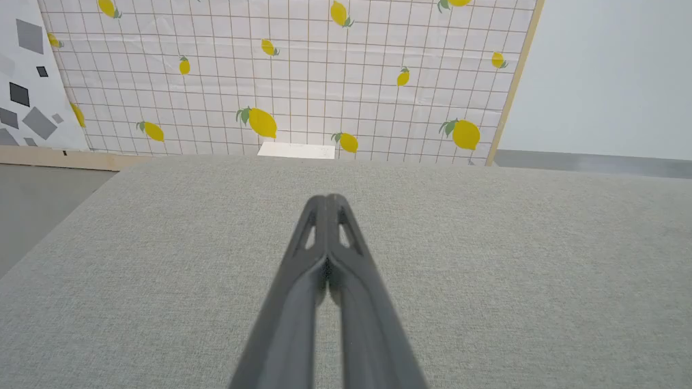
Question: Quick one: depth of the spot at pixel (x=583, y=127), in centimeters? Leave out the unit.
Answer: 118.0

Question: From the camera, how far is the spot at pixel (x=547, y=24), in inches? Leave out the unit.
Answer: 38.9

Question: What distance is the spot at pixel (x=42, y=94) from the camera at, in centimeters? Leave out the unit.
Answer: 86.9

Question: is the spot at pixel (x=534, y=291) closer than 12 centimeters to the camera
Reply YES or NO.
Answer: NO

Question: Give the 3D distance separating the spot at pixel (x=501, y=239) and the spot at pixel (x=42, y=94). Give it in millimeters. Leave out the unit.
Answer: 1220

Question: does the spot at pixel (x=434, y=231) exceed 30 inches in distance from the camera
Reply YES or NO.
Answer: NO

